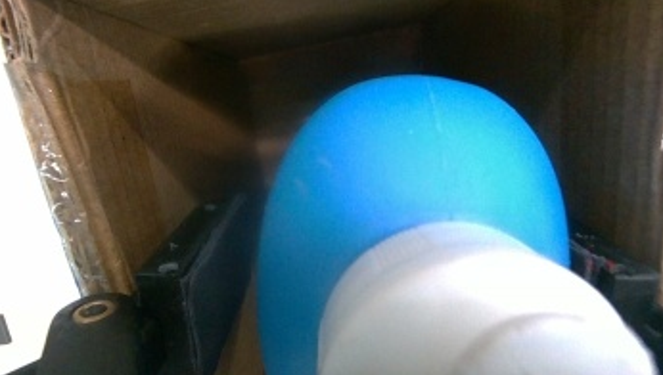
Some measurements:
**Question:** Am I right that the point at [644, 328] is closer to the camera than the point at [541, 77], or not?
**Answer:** Yes

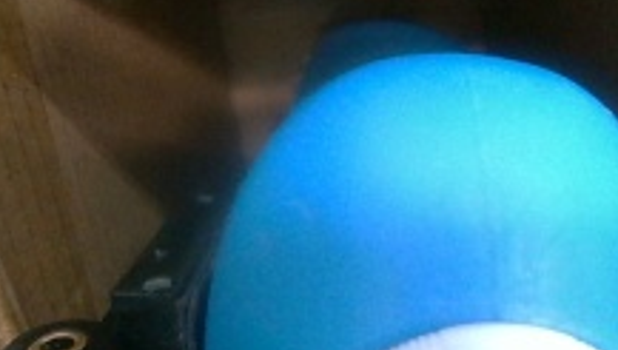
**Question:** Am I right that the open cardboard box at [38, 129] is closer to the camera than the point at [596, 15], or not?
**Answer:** Yes

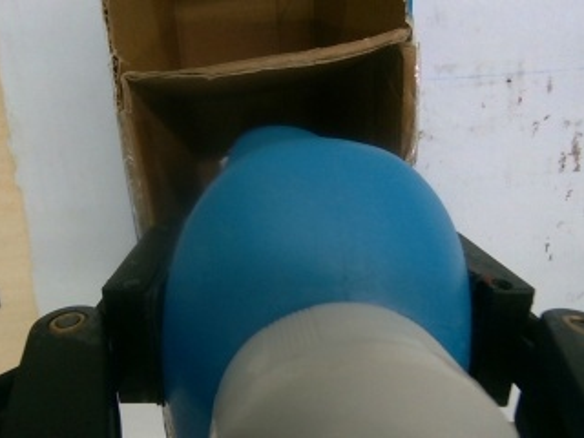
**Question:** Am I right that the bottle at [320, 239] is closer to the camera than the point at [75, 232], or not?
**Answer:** Yes

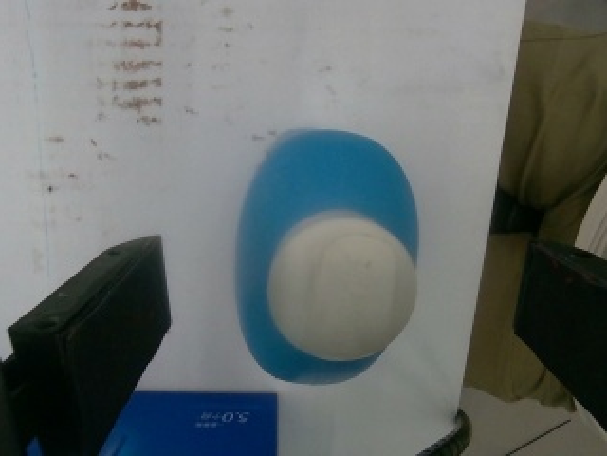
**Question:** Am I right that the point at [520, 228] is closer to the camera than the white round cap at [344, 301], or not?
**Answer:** No

